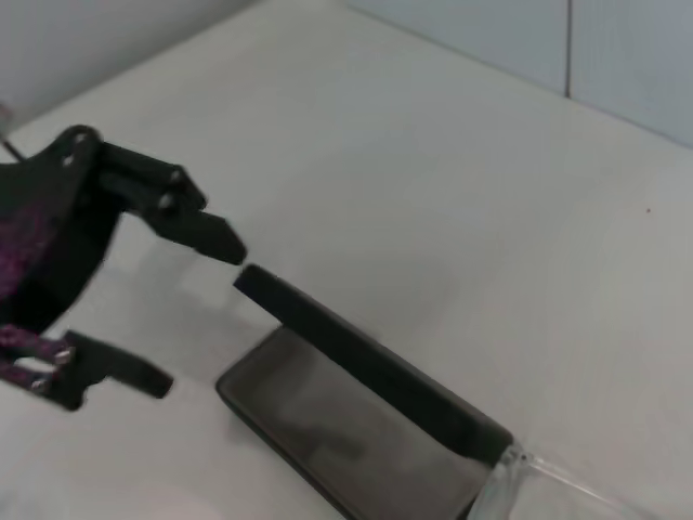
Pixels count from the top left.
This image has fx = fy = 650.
1. how far behind the point at (371, 397), depth-wise, is the point at (187, 285)? (in centimeters)
9.0 cm
2. The point at (284, 104) — depth? (in centimeters)
60.7 cm
3. Distance of the point at (427, 54) relative to the point at (187, 285)? (in centimeters)
32.2 cm
4. What's the range from the camera to the point at (427, 54)? (in centimeters)
62.0 cm
5. camera distance: the point at (601, 368) less than the point at (231, 91)? Answer yes or no.
Yes
6. Can you estimate how far the point at (371, 397) is from the point at (284, 104)? (in centimeters)
33.0 cm
7. I want to know how far the point at (231, 91) is from the point at (601, 368). (in centimeters)
43.8 cm
8. depth of the point at (426, 65)
(in centimeters)
60.9 cm
